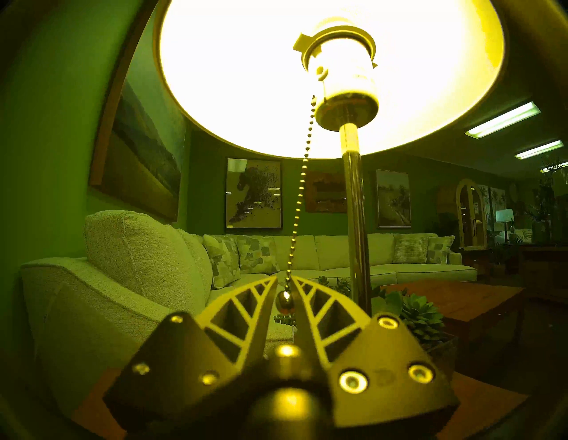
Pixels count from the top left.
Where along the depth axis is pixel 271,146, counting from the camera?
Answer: 234 millimetres
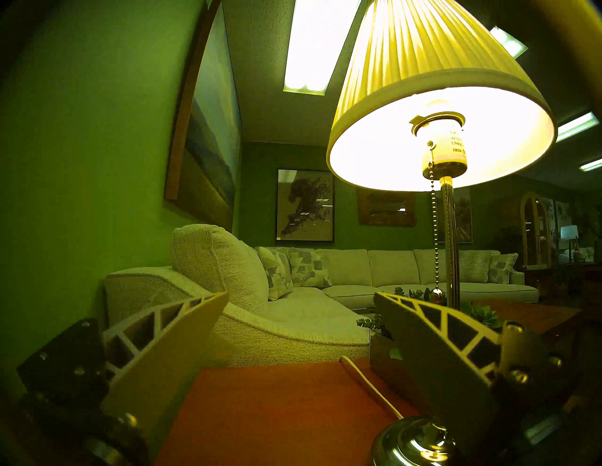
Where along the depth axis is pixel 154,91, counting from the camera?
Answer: 683 millimetres
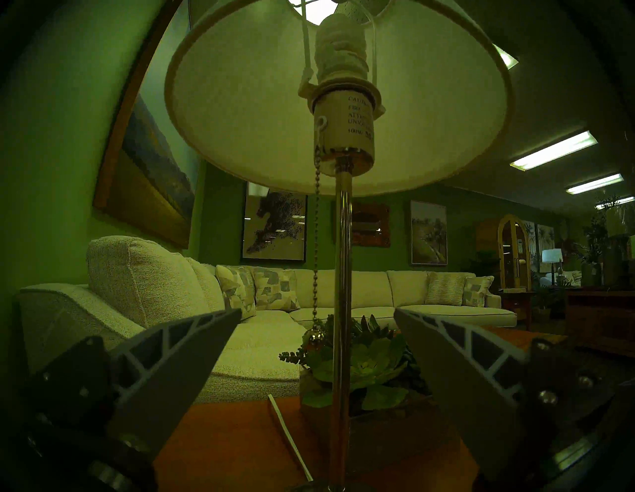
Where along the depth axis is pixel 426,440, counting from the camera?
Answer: 284 millimetres
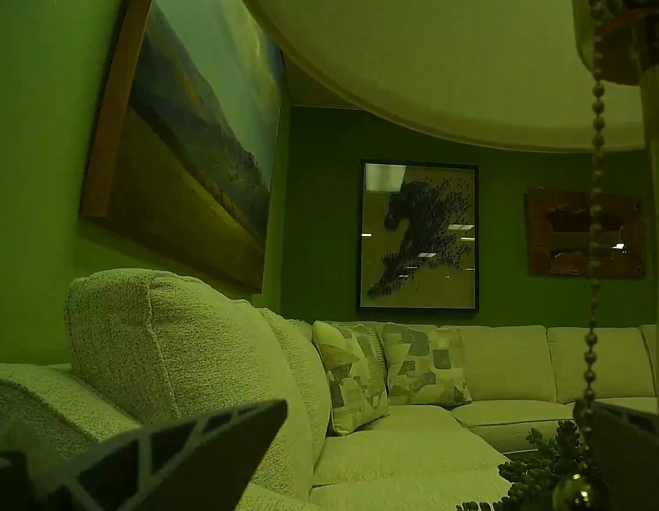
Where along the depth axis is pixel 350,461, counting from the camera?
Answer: 1267 millimetres
